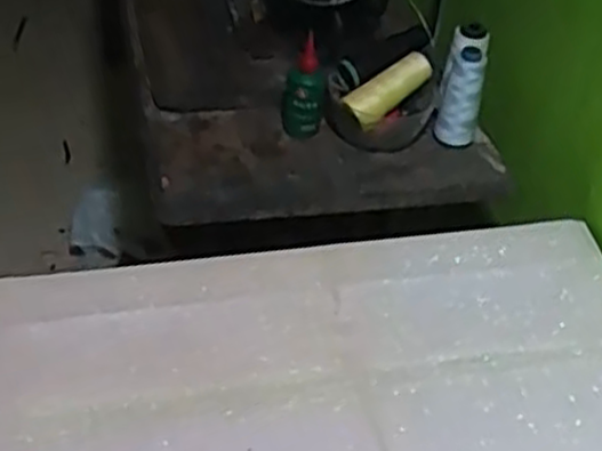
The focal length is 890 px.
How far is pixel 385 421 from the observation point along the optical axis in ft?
2.350

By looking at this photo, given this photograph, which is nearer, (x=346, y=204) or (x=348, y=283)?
(x=348, y=283)

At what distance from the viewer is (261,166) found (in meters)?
0.986

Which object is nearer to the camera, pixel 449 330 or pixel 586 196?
pixel 449 330

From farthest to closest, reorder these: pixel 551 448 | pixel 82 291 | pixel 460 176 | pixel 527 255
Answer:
pixel 460 176
pixel 527 255
pixel 82 291
pixel 551 448

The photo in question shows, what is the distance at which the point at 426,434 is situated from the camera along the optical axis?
2.340 feet

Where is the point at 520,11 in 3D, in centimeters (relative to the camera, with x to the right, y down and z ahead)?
(25.6, -24.9, 102.8)

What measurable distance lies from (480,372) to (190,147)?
0.446 m

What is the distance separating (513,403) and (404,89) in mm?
413

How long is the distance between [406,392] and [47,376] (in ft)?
0.952

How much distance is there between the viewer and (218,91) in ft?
3.562

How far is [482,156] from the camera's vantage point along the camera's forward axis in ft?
3.380

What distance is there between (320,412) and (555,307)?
10.02 inches

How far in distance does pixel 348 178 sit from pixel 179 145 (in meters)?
0.196

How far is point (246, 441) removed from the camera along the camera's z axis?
0.690 metres

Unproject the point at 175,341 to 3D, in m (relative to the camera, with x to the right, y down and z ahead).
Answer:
(-0.106, 0.099, 0.760)

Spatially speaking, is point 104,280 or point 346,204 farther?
point 346,204

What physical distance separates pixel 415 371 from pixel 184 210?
305 millimetres

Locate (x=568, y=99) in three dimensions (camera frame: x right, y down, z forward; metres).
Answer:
(0.299, -0.141, 0.986)

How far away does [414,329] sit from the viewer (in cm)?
78.9

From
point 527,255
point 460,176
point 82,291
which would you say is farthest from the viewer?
point 460,176

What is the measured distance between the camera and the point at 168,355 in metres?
0.748

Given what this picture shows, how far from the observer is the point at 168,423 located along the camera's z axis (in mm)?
701
